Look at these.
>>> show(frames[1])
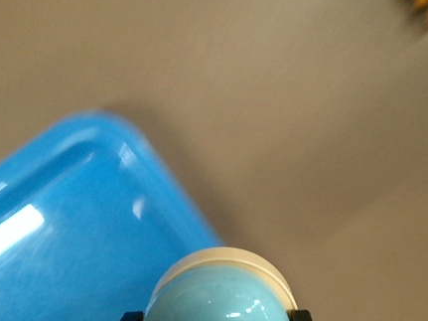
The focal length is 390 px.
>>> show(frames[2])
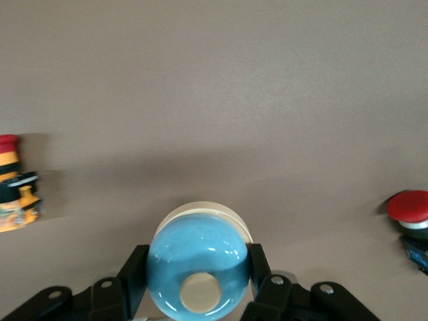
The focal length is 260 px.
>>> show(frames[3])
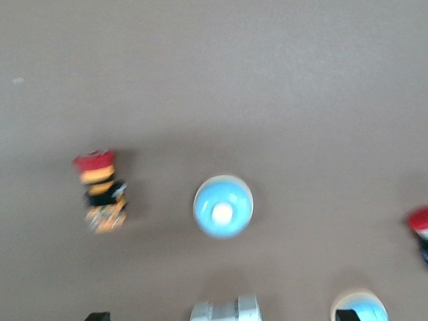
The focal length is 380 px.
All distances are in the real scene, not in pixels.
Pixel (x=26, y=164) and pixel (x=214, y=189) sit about 8.0 inches from each other.
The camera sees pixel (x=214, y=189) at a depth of 15.6 inches.
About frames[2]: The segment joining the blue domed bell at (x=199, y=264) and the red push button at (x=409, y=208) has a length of 7.5 inches.
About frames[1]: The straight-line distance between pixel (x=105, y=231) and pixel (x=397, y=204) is 8.2 inches.
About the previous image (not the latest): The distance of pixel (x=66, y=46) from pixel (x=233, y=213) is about 7.7 inches.
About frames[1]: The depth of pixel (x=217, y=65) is 10.1 inches.
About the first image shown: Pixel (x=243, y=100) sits 10.2 inches from the camera.
